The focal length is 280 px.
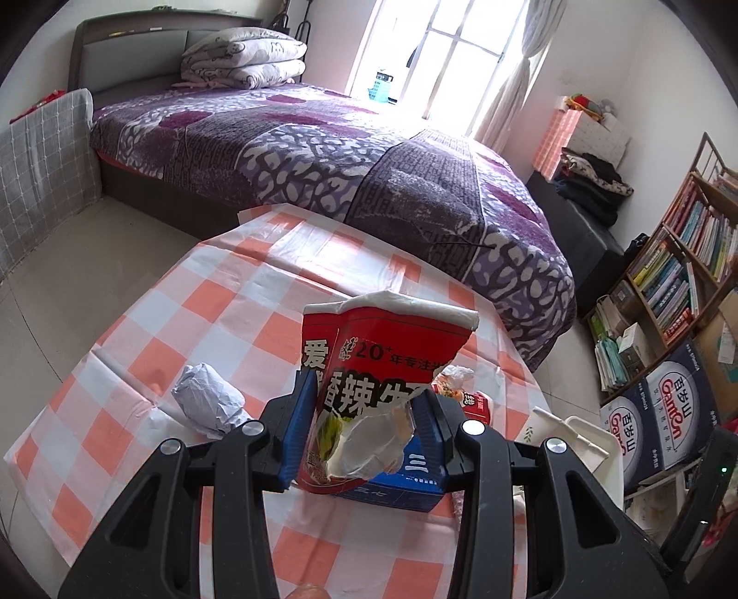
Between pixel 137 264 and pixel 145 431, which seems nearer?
pixel 145 431

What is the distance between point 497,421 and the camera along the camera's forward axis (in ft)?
1.070

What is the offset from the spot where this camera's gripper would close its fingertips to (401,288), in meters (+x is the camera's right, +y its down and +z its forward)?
(0.058, -0.060, 0.304)

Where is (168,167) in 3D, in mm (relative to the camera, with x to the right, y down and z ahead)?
(-530, -376, 569)

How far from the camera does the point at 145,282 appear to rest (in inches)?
23.46

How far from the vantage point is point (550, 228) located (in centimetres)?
144.1

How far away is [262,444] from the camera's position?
0.234 feet

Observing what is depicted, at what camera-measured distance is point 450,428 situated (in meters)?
0.080

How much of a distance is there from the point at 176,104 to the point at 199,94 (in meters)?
0.296

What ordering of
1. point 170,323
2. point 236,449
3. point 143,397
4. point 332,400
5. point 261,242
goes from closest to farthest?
1. point 236,449
2. point 332,400
3. point 143,397
4. point 170,323
5. point 261,242

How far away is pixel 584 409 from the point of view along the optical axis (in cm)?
73.6

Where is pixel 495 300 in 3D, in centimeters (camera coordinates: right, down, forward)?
(26.8, -0.9, 53.3)

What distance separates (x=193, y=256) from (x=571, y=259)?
1528 millimetres

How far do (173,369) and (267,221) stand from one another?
30.8 cm

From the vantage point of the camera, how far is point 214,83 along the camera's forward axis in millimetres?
1016

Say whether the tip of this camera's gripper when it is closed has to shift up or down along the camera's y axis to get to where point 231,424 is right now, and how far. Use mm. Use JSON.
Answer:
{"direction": "down", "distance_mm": 66}

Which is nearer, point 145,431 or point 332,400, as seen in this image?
point 332,400

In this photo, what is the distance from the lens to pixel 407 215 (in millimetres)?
515

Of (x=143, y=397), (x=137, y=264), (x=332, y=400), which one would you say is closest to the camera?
(x=332, y=400)

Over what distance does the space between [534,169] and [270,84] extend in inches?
83.44

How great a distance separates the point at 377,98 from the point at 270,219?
2.386 m

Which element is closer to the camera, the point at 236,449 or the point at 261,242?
the point at 236,449

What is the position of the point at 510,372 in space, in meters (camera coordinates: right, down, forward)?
(0.234, 0.107, 0.402)

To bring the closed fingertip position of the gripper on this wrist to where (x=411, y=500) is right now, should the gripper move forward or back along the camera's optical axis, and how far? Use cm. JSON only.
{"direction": "forward", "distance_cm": 8.9}

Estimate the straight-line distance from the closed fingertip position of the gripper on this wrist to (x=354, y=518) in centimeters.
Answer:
18.6

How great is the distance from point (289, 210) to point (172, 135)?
46.1 centimetres

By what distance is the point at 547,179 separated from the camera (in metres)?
1.566
